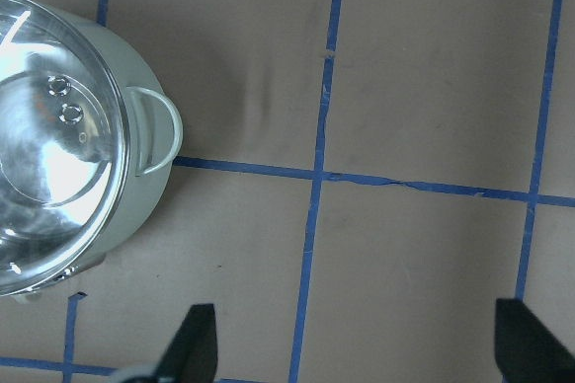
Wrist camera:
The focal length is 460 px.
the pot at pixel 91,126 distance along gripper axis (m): 0.291
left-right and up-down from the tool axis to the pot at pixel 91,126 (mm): 233 left and 44 up
